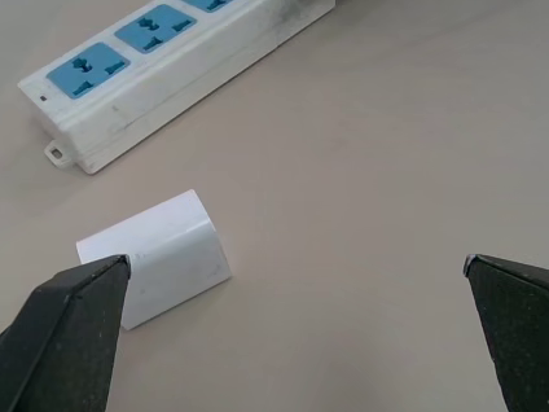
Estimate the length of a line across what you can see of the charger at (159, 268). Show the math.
True span ≈ 3.7 cm
Endpoints: (133, 216), (177, 303)
Span in pixels = √((177 - 133)² + (303 - 216)²) = 97 px
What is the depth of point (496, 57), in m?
0.254
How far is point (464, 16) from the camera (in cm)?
27.8
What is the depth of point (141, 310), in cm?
18.7
